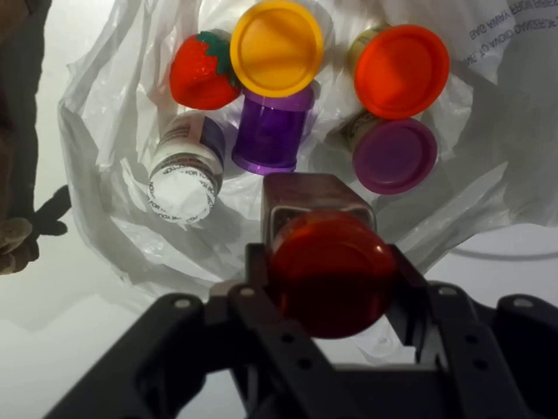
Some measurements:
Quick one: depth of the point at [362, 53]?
~23.9 cm
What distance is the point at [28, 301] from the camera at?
~38.7 cm
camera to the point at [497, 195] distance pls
~28.4 cm
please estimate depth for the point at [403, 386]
~9.3 cm
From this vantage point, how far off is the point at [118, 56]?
~23.1 cm
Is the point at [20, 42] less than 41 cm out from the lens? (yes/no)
Yes
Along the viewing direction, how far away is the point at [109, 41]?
~22.3 cm
